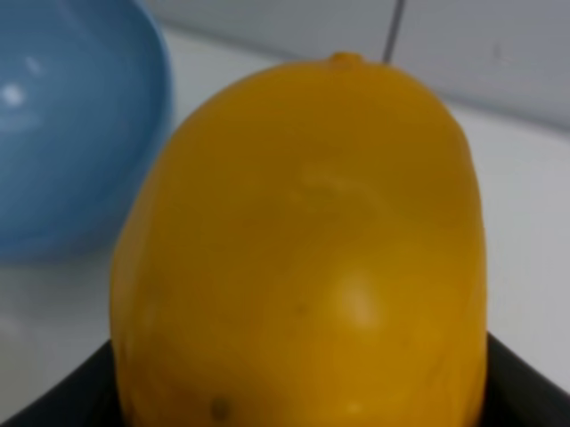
**If I'm looking through this camera, how far away is the bowl at pixel x=72, y=124?**
roughly 0.406 m

**The spot at pixel x=279, y=35 is how far from the camera?**
roughly 0.413 m

**In this picture, how far from the camera is the spot at pixel x=488, y=116?**
roughly 0.439 m

**what is distance of the spot at pixel x=505, y=138 to the camera**
roughly 0.432 m

**depth of the spot at pixel x=452, y=80**
roughly 0.416 m

**I'm checking: the spot at pixel x=552, y=398 further than 0.047 m from the camera? Return a boolean.**
true

**Is it the case that the spot at pixel x=55, y=238 lies farther from the camera than the spot at pixel x=504, y=294? Return a boolean.**
false

**Can you measure the spot at pixel x=504, y=294 to the bowl at pixel x=72, y=124?**
roughly 0.339 m

